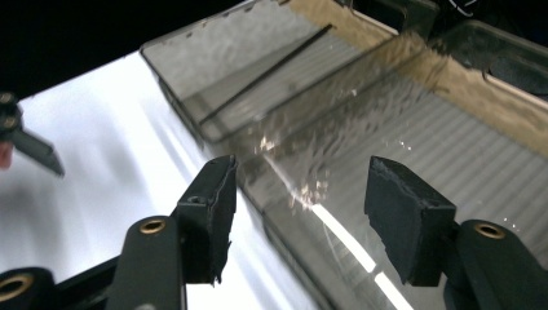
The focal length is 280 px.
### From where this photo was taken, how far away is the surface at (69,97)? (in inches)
about 14.5in

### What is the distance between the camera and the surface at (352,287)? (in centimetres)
about 20.5cm

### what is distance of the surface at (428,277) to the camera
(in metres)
about 0.075m

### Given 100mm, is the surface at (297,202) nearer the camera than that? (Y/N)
N

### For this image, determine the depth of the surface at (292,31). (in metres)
about 0.378m

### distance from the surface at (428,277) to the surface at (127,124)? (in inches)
about 13.4in

